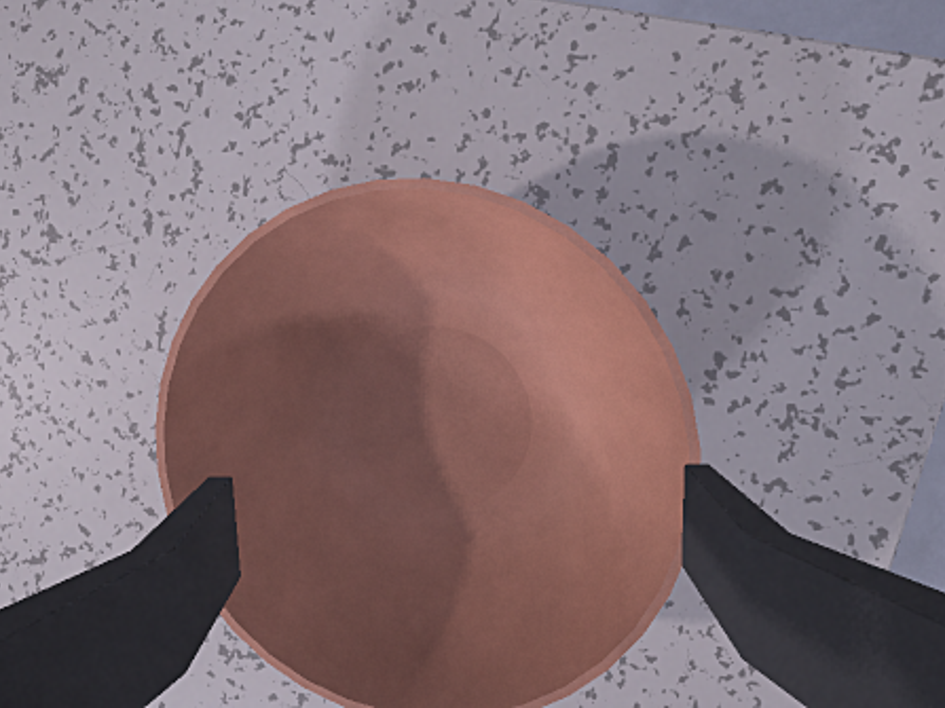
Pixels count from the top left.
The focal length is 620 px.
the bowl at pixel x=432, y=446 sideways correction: left 0.9 centimeters
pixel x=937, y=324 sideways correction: right 15.9 centimeters
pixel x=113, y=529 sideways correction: left 14.8 centimeters
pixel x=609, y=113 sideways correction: right 5.4 centimeters
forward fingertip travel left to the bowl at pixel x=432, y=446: 11.2 centimeters
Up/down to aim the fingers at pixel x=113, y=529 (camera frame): down
